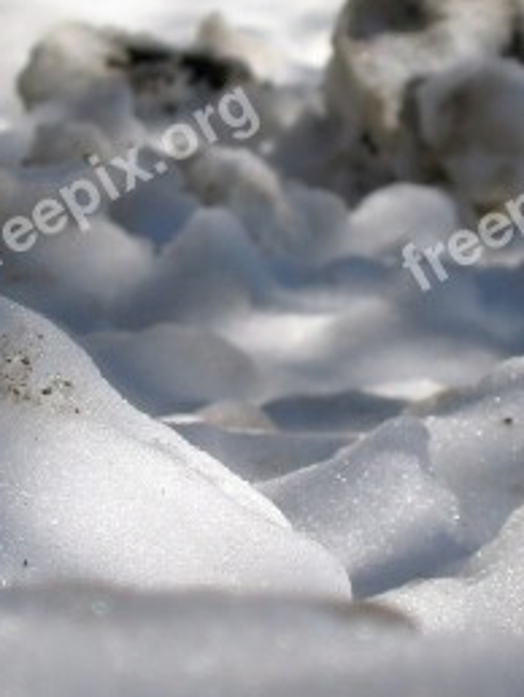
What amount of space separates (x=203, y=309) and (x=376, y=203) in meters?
0.52

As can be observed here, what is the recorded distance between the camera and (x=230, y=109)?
9.99ft

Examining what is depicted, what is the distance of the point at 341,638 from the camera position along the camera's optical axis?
0.71 m

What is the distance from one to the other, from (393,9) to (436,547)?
1850 mm

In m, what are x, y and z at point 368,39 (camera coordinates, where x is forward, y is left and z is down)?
(3.03, -0.19, -0.55)

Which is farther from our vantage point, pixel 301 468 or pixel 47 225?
pixel 47 225

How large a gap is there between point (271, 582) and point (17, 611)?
34 centimetres

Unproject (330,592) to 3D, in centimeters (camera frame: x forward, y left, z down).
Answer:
(106, -4, 15)

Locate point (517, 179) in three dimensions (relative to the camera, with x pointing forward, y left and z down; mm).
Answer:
(2834, -419, -278)

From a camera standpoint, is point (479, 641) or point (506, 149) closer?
point (479, 641)

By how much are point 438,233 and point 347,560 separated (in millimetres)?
1516

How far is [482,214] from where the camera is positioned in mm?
2869

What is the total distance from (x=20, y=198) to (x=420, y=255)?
62cm

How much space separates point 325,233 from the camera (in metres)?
2.74

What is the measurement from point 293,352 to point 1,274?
1.37 ft

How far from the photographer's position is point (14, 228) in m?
2.41

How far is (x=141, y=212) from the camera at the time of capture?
259 cm

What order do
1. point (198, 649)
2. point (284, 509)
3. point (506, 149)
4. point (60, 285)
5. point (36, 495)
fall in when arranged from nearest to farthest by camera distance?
point (198, 649)
point (36, 495)
point (284, 509)
point (60, 285)
point (506, 149)

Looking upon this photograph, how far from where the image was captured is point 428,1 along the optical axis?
3006 millimetres

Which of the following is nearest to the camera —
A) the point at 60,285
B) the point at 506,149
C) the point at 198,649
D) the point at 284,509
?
the point at 198,649

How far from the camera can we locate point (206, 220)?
2.47 meters

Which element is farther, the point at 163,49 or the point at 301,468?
the point at 163,49

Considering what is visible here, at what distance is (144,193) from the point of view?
262 centimetres
